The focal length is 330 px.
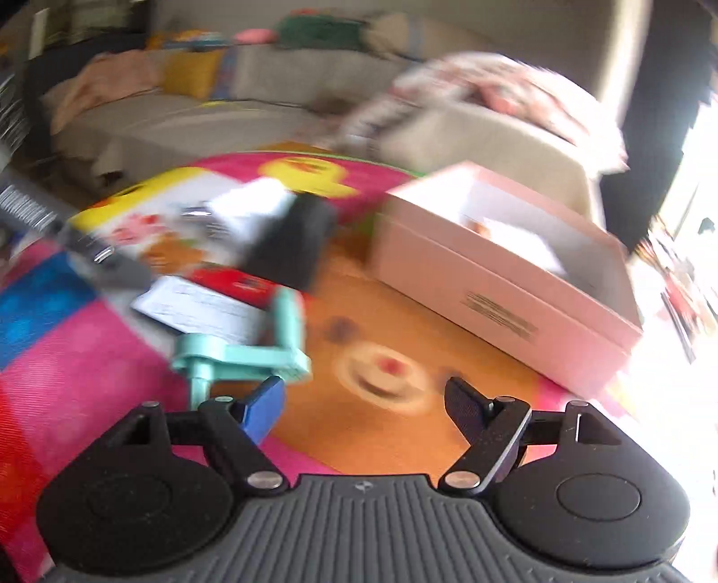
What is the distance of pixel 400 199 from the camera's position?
213 mm

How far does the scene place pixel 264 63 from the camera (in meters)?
1.092

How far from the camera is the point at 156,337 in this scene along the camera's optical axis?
0.173 metres

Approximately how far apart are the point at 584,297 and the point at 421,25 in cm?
111.9

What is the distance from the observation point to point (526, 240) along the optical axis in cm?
31.4

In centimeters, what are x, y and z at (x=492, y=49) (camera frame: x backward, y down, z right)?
(-81.2, -83.6, 42.5)

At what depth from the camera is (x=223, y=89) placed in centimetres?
120.2

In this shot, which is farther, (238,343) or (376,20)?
(376,20)

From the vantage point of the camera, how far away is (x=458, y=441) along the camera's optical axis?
0.163 metres

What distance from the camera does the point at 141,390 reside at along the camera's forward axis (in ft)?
0.475

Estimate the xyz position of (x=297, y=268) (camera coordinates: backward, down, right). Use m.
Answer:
(-0.221, -0.023, -0.044)

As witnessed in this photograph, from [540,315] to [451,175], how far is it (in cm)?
16.9

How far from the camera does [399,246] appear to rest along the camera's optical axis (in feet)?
0.751

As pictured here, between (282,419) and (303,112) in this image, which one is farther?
(303,112)

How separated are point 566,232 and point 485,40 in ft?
3.174

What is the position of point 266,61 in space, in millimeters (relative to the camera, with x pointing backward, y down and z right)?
(-1082, -997, -401)

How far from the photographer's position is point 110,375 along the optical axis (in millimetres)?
145

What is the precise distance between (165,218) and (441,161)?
0.383m

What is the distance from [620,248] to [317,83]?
117.7 cm

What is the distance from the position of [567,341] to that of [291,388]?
0.565ft

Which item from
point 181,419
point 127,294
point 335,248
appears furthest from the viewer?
point 335,248

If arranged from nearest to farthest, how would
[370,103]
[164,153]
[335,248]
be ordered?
[335,248] < [370,103] < [164,153]
